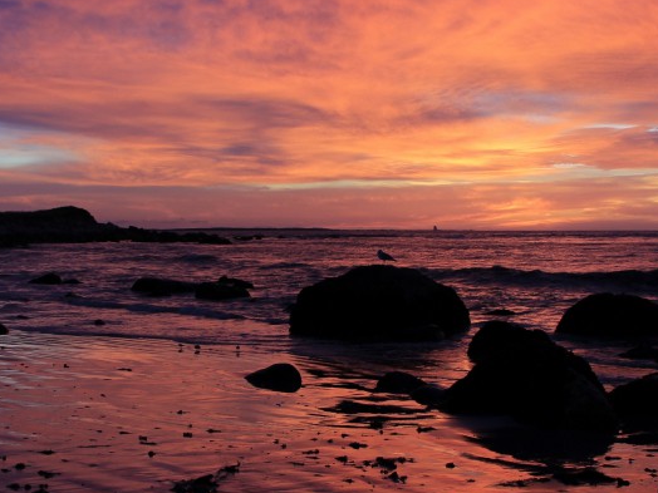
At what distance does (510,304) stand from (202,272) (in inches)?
831

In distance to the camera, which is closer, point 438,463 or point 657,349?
point 438,463

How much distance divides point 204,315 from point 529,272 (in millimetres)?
21380

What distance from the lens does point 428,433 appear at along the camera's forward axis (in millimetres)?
9506

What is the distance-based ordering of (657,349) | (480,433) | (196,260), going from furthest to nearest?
(196,260)
(657,349)
(480,433)

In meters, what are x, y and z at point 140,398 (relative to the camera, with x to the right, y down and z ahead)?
(-2.37, 1.93, 11.06)

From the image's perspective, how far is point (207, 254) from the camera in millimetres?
65452

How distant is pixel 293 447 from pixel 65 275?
33036 mm

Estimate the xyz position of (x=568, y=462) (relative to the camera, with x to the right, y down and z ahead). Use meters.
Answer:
(2.31, 2.09, 8.19)

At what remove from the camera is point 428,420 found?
10.3 meters

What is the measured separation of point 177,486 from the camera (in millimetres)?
7056

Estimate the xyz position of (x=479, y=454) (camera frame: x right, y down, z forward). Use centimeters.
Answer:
(150, 208, 849)

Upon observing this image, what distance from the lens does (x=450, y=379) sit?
44.8 ft

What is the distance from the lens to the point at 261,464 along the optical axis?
787 centimetres

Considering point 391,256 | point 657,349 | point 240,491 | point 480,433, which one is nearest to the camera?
point 240,491

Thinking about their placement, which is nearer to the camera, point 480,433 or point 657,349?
point 480,433

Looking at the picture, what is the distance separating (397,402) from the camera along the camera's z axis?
11537 mm

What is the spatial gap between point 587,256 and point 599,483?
197 ft

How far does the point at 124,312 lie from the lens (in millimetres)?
24237

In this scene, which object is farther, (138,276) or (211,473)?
(138,276)

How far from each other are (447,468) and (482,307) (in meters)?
19.7

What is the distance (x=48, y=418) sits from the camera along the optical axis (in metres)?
9.66

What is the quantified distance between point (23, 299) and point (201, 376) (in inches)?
651
